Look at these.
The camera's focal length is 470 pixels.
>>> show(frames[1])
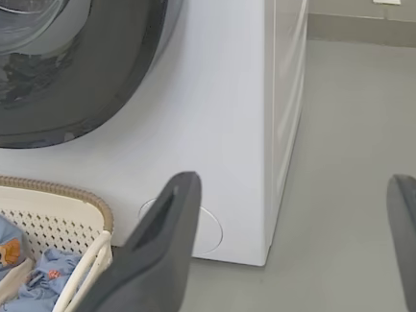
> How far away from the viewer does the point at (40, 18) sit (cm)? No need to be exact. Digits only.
47
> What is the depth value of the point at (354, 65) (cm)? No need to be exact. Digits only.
104
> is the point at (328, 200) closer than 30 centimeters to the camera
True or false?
false
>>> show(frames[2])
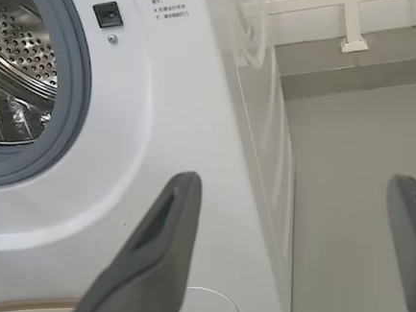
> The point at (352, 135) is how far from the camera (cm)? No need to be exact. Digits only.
99
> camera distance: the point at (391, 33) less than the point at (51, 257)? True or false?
false
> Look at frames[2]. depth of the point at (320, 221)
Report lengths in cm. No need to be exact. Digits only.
79
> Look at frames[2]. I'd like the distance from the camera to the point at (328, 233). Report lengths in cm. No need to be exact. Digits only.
76
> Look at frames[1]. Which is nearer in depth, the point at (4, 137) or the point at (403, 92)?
point at (4, 137)
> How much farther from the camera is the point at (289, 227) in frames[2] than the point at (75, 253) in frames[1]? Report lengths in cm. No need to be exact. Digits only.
11
